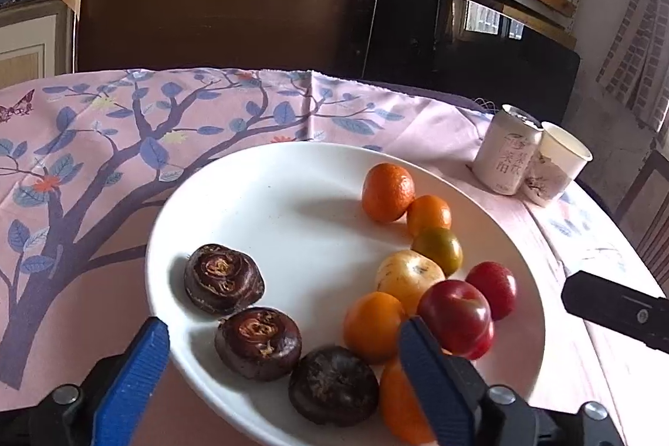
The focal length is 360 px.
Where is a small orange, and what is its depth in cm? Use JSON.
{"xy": [387, 186], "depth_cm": 25.1}
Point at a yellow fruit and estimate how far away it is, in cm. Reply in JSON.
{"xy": [406, 273], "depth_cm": 19.4}
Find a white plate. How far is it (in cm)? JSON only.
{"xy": [283, 205], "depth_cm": 27.2}
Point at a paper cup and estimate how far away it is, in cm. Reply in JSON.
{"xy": [560, 156], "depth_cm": 30.4}
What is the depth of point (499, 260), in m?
0.239
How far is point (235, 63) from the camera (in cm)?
98.7
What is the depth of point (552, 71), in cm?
100.6
